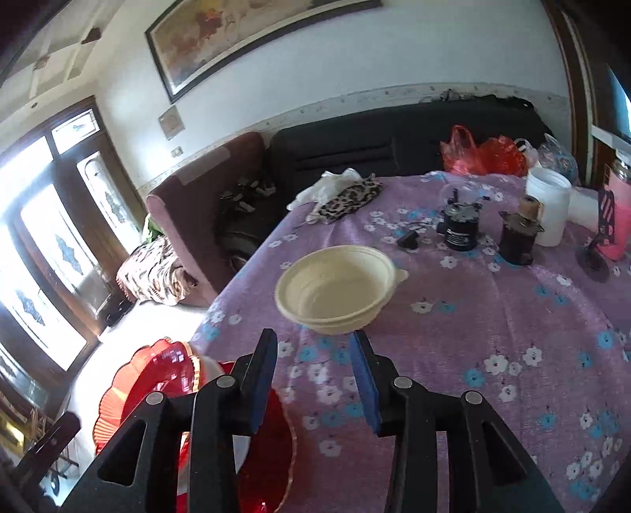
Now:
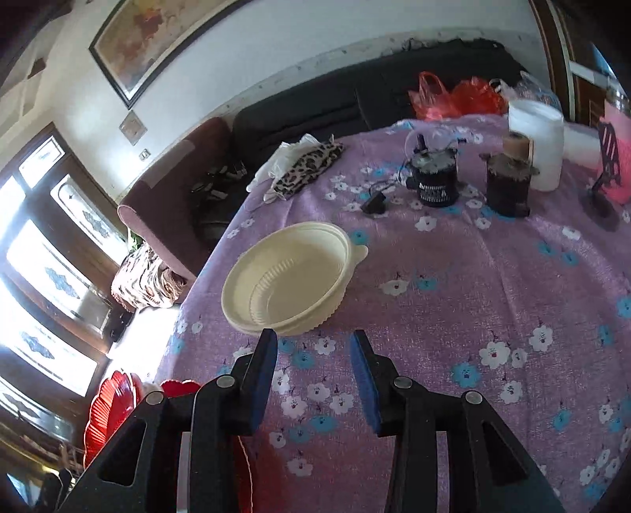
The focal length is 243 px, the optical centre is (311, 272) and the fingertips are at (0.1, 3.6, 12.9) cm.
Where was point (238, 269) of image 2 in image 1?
[291, 272]
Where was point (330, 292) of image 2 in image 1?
[375, 303]
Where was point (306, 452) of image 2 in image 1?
[337, 435]
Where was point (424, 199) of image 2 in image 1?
[449, 242]
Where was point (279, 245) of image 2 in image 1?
[327, 259]
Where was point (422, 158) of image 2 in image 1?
[454, 208]
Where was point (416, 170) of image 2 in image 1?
[447, 217]
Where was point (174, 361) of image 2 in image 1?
[205, 347]
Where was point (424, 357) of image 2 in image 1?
[442, 361]
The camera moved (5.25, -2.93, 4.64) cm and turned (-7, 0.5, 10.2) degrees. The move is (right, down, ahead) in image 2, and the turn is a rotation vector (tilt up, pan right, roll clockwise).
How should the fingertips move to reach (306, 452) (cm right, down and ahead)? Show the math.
In image 1: (337, 435)
Lens distortion: too large to triangulate
Estimated depth: about 16.5 cm
Right of the camera: about -0.4 cm
Down from the camera: about 15.4 cm
Offset = (right, down, depth) - fingertips = (-0.4, 15.4, 16.5) - (0.1, 3.6, 12.9) = (-0.5, 11.8, 3.6) cm
Between the fingers? no
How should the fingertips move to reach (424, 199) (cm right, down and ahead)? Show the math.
In image 1: (449, 242)
Lens distortion: too large to triangulate
Estimated depth: about 27.0 cm
Right of the camera: about 14.1 cm
Down from the camera: about -9.1 cm
Offset = (right, down, depth) - fingertips = (14.1, -9.1, 27.0) - (0.1, 3.6, 12.9) = (14.0, -12.7, 14.1) cm
Between the fingers? no
